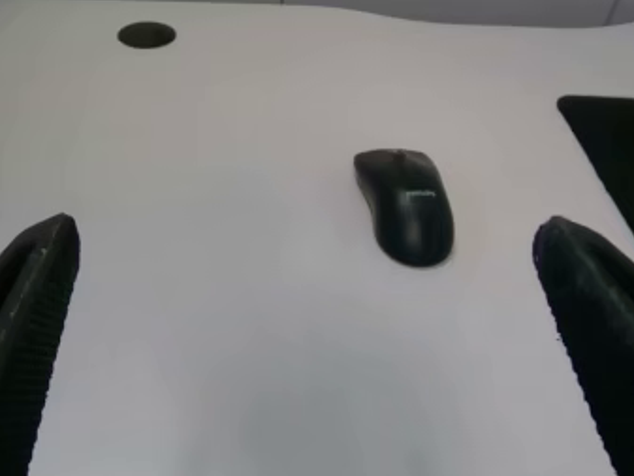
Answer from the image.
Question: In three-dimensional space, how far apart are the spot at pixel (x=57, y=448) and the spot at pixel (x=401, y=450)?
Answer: I get 179 millimetres.

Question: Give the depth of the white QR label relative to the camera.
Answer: There isn't a white QR label in this view.

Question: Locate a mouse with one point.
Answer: (x=405, y=204)

